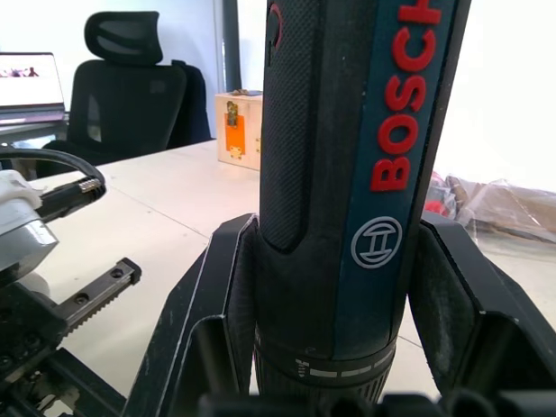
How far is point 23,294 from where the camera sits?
0.142 meters

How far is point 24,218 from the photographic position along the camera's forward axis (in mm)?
107

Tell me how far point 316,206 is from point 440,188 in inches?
18.03

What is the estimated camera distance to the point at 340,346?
7.7 centimetres

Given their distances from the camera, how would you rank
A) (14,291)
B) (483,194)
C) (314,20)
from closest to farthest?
(314,20), (14,291), (483,194)

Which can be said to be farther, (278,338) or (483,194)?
(483,194)

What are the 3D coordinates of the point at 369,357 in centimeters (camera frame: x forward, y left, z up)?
(8.1, -2.1, -3.4)

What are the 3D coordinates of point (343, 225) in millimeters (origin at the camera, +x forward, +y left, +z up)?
(65, -12, -3)

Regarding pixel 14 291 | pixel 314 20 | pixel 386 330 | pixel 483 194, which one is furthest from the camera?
pixel 483 194

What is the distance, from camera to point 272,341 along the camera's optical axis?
8.3 centimetres

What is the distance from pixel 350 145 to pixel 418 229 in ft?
0.087

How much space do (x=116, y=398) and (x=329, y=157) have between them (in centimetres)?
12.9

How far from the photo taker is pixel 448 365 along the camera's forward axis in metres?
0.065

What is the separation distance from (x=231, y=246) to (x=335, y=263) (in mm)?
23

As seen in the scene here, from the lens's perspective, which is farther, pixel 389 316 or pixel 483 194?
pixel 483 194

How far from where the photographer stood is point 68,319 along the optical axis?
16.5 cm

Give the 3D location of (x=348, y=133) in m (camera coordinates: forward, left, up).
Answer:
(0.060, -0.012, 0.013)

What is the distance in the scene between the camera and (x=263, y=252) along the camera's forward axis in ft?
0.257

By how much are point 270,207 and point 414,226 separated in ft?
0.097

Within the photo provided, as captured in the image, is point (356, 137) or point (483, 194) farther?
point (483, 194)

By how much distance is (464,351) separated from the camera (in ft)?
0.198

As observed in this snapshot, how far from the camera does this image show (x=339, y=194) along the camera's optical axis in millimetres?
64

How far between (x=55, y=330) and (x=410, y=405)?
149mm
